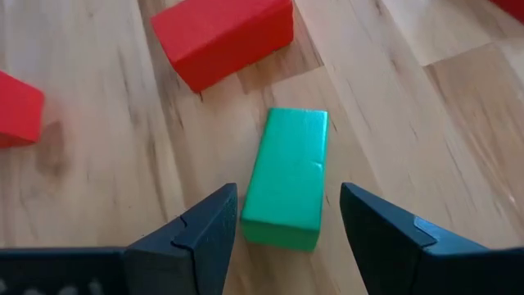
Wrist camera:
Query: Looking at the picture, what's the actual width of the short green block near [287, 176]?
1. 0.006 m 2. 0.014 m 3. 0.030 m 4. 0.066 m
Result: 3.
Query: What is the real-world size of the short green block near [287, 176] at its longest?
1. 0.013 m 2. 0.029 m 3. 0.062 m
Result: 3.
